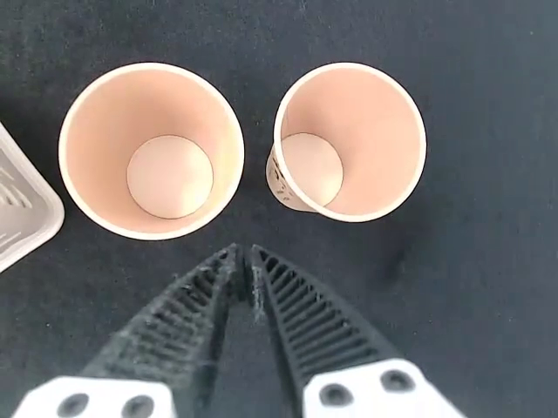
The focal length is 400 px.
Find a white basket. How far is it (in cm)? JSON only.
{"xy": [31, 209], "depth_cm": 19.8}
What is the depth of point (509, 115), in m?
0.293
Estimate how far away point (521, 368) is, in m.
0.289
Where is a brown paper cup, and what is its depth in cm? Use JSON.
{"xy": [152, 148], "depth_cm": 24.5}
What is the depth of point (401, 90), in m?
0.192
